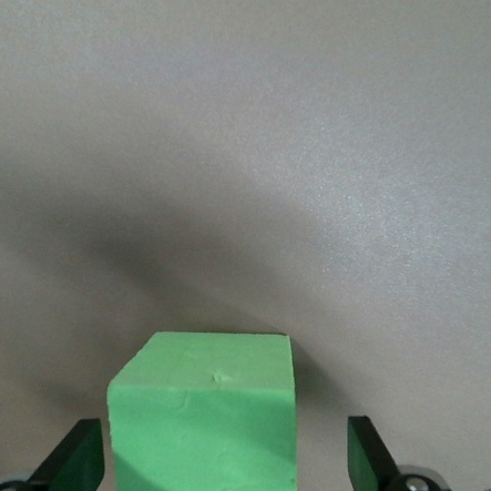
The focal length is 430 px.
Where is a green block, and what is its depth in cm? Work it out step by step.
Position in the image: (203, 403)
Edges: (111, 432), (295, 432)
Size in pixels = 295 − 111 = 184 px
Physical size ≈ 5.6 cm
Depth = focal length × physical size ÷ size in pixels = 430 × 5.6 ÷ 184 = 13.1 cm
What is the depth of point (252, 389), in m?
0.128
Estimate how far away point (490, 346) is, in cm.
18.3
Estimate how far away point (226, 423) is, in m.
0.129
